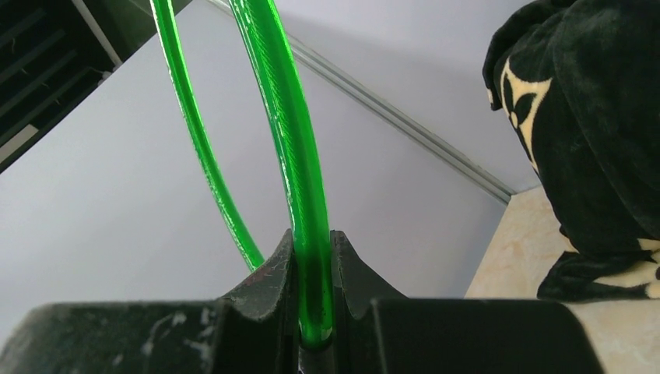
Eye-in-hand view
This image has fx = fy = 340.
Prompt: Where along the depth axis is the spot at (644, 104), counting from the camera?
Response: 0.286 meters

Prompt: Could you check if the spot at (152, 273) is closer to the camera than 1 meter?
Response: Yes

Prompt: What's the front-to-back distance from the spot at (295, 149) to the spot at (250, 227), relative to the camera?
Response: 0.593 meters

